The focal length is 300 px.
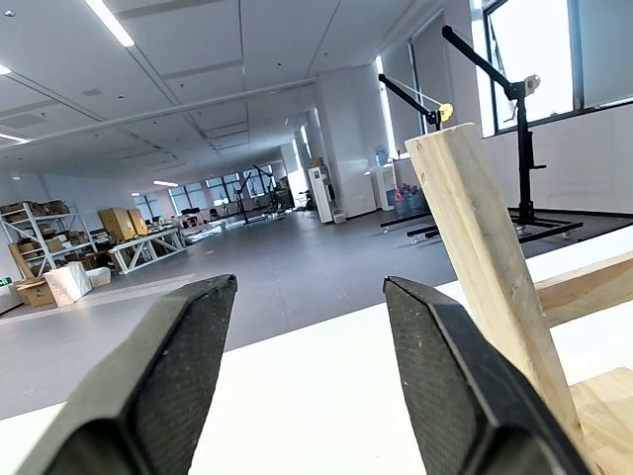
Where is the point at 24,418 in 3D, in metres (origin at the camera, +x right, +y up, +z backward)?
(-0.418, -0.228, -0.419)

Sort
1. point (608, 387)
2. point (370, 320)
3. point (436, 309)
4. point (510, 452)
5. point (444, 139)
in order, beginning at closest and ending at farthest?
point (510, 452), point (436, 309), point (444, 139), point (608, 387), point (370, 320)

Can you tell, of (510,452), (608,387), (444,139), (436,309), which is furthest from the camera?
(608,387)

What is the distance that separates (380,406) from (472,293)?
18.5 centimetres

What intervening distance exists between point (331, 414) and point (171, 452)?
27.0 centimetres

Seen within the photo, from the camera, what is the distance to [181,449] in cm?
6.4

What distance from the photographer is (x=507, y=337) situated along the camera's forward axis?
0.149 m

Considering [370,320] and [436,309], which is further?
[370,320]

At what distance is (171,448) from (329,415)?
26.9 cm

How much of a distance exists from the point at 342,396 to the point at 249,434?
101 millimetres

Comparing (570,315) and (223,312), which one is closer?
(223,312)

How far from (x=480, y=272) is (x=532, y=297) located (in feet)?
0.086

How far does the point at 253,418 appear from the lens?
320mm

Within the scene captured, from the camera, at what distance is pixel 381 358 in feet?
1.190

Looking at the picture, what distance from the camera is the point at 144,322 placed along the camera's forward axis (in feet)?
0.217

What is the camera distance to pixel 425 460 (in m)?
0.069

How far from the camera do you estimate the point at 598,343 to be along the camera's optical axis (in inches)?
11.79

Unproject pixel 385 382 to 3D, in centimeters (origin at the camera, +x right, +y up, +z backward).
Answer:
(7.4, -13.3, -32.2)

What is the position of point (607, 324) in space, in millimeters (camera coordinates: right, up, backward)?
(315, -70, -323)

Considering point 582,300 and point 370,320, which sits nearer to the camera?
point 582,300

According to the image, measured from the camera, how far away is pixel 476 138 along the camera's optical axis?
132mm

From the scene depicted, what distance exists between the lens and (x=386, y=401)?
0.299 meters

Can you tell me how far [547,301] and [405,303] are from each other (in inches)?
4.84
